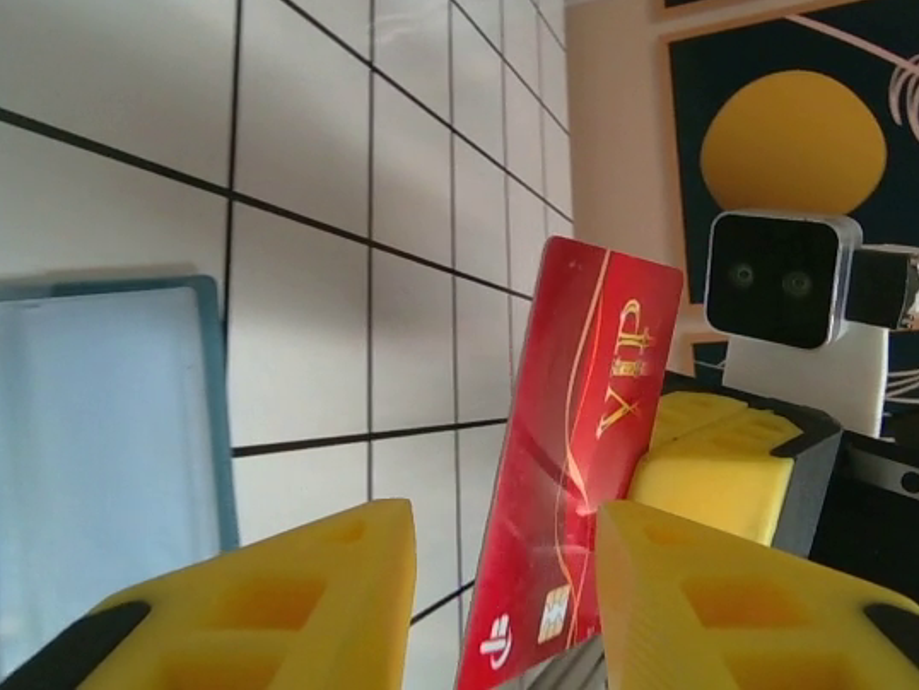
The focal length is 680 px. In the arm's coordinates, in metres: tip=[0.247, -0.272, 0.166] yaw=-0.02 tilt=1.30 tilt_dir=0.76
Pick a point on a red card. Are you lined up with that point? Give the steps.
Red card: at (603, 315)
Going straight down, the gripper lands: left of the image
Offset right in the image ≈ 0.033 m
Offset up in the image ≈ 0.038 m
Image right, in the arm's axes = (cos(yaw), sin(yaw)) = (cos(-0.02), sin(-0.02)) = (1.000, -0.020)
Image up, in the arm's axes = (-sin(yaw), cos(yaw)) = (0.020, 1.000)
Move = offset right · image right + offset up · image up = 0.033 · (1.000, -0.020) + 0.038 · (0.020, 1.000) = (0.034, 0.037) m
New position = tip + move = (0.247, -0.272) + (0.034, 0.037) = (0.281, -0.235) m
Length of the move = √(0.034² + 0.037²) = 0.050 m
Lined up (within 0.02 m)? 0.050 ≥ 0.02, so no
